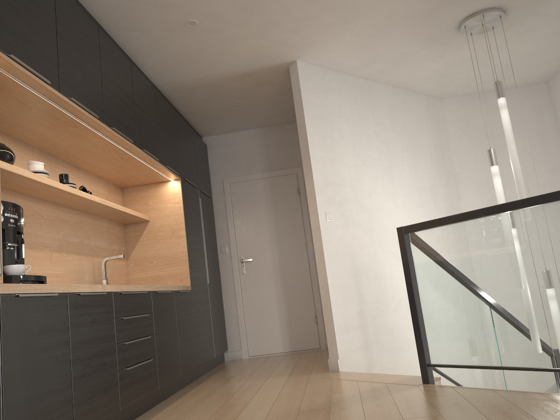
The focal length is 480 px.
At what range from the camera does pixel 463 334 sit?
2.87 meters

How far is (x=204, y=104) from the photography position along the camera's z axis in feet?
16.6

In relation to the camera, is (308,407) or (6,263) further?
(308,407)

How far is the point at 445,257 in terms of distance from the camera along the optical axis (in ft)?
9.75

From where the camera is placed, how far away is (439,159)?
547 cm

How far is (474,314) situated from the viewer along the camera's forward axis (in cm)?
282

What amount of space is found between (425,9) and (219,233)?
3.33 metres

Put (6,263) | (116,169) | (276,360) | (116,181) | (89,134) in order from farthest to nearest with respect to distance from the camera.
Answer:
(276,360)
(116,181)
(116,169)
(89,134)
(6,263)

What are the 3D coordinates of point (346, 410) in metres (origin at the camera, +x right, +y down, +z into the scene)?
(0.36, 1.09, 2.65)

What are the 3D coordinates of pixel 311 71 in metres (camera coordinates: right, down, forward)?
(0.29, -1.26, 4.44)

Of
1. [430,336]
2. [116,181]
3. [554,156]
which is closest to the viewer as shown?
[430,336]

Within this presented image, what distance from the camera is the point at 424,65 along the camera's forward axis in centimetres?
480

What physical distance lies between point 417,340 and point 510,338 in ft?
1.97

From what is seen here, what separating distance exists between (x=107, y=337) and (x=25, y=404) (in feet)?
2.56

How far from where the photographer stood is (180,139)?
16.0 ft

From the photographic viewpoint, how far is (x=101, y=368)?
268cm

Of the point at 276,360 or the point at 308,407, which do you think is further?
the point at 276,360

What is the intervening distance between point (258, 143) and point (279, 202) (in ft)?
2.58

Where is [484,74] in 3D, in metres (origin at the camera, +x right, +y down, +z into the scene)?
(2.20, -1.45, 5.21)

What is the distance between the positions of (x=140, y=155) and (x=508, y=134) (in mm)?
2865

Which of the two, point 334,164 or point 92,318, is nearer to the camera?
point 92,318

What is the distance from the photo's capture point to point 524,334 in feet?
8.53

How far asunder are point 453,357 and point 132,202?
321cm
